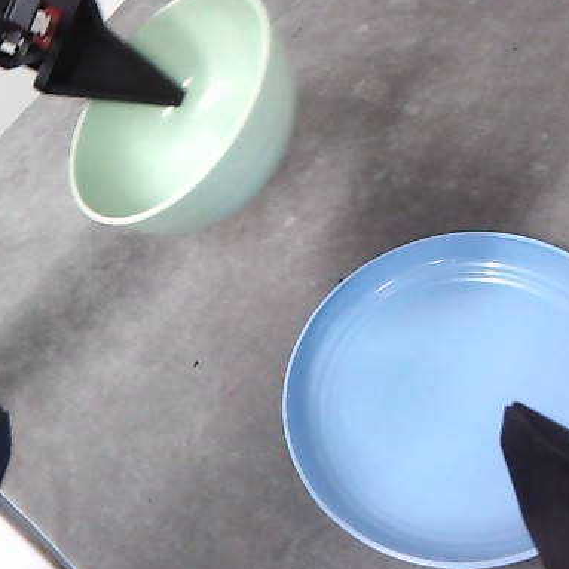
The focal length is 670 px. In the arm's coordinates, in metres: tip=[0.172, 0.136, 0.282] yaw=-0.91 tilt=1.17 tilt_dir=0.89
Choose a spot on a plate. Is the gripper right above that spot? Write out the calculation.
Plate: pixel (467, 395)
Going straight down, the gripper lands: below the picture
Error right in the picture ≈ 0.006 m
Error up in the picture ≈ 0.143 m
Picture right, in the arm's axes = (cos(yaw), sin(yaw)) = (cos(-0.91), sin(-0.91)) = (0.614, -0.790)
Picture up, in the arm's axes = (-sin(yaw), cos(yaw)) = (0.790, 0.614)
Move = error right * picture right + error up * picture up = 0.006 * (0.614, -0.790) + 0.143 * (0.790, 0.614) = (0.117, 0.083) m
Target = tip + move = (0.172, 0.136) + (0.117, 0.083) = (0.289, 0.219) m
Length of the move = sqrt(0.117^2 + 0.083^2) = 0.143 m
Lined up (within 0.02 m)? 0.143 >= 0.02, so no
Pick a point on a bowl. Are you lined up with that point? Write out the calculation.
Bowl: pixel (192, 121)
Going straight down, the gripper lands: below the picture
Error right in the picture ≈ -0.099 m
Error up in the picture ≈ 0.288 m
Picture right, in the arm's axes = (cos(yaw), sin(yaw)) = (cos(-0.91), sin(-0.91)) = (0.614, -0.790)
Picture up, in the arm's axes = (-sin(yaw), cos(yaw)) = (0.790, 0.614)
Move = error right * picture right + error up * picture up = -0.099 * (0.614, -0.790) + 0.288 * (0.790, 0.614) = (0.167, 0.255) m
Target = tip + move = (0.172, 0.136) + (0.167, 0.255) = (0.339, 0.391) m
Length of the move = sqrt(0.167^2 + 0.255^2) = 0.305 m
Lined up (within 0.02 m)? 0.305 >= 0.02, so no
